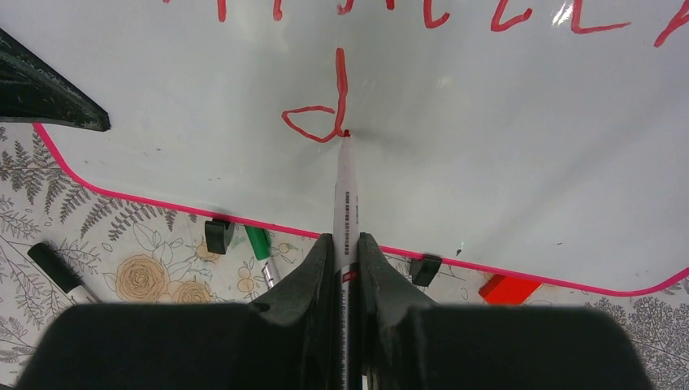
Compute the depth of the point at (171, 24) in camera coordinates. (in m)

0.147 m.

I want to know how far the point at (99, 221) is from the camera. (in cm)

26.6 cm.

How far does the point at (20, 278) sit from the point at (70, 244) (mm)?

45 mm.

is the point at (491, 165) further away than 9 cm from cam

Yes.

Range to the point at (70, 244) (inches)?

10.5 in.

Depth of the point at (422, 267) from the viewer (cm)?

25.0 cm.

